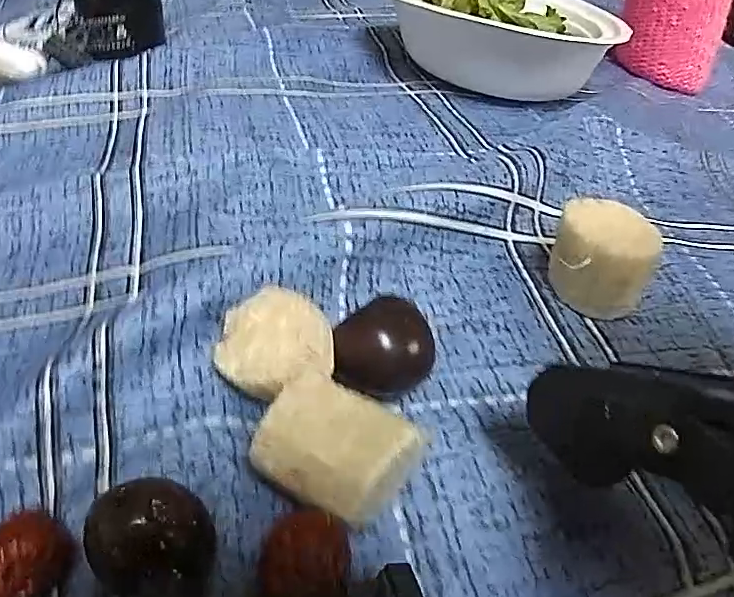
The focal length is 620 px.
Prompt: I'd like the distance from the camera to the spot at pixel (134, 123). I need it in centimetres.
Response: 27.7 centimetres

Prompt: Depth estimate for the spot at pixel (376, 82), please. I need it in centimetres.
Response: 33.2 centimetres

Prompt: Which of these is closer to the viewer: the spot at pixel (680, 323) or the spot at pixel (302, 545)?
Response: the spot at pixel (302, 545)

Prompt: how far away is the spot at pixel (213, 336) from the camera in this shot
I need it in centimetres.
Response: 16.8 centimetres

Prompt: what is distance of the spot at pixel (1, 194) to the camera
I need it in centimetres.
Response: 23.2 centimetres

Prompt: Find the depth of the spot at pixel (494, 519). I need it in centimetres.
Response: 14.2 centimetres

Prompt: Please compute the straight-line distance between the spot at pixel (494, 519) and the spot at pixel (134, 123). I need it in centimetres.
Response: 24.1 centimetres

